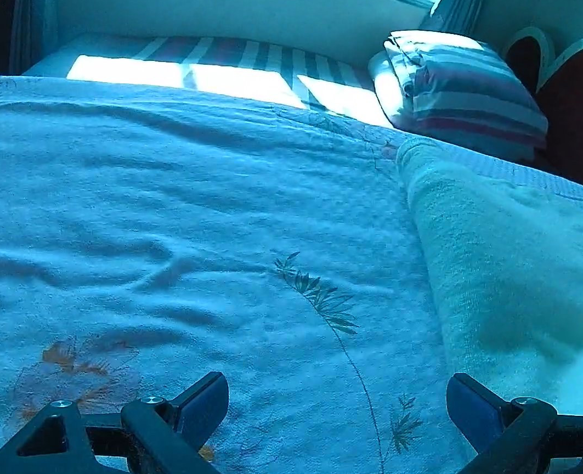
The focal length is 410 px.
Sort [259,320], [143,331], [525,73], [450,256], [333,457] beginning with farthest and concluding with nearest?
1. [525,73]
2. [450,256]
3. [259,320]
4. [143,331]
5. [333,457]

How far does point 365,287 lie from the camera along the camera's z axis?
0.23 meters

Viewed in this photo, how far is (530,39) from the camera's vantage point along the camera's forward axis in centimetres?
144.9

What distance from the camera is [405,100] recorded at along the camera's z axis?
3.999 ft

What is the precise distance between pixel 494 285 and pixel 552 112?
4.924 feet

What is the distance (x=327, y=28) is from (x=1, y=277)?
70.79 inches

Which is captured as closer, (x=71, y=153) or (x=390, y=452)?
(x=390, y=452)

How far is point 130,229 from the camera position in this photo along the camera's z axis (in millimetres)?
232

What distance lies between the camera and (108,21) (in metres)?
1.55

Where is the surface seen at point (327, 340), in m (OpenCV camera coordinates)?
(0.017, 0.051, 0.199)

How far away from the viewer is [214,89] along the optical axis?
1.18 m

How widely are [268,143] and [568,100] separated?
1.42m

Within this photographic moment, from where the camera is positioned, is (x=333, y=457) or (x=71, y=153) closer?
(x=333, y=457)

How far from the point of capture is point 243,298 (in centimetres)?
21.1

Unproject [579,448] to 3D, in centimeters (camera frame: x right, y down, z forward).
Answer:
(6.5, 4.7, 6.8)

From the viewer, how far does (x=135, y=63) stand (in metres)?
1.29

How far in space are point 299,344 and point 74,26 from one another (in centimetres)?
197.3

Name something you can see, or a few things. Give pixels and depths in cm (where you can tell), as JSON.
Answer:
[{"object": "striped pillow", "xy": [460, 88], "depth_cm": 111.9}, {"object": "cream garment", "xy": [515, 275]}, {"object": "bed", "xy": [120, 209], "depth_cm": 24.2}]
